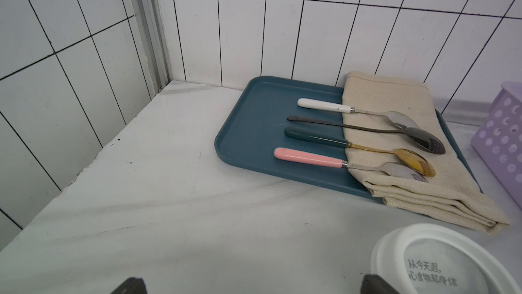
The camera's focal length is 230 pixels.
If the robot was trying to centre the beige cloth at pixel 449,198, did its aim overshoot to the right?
no

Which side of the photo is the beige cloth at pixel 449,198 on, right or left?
right

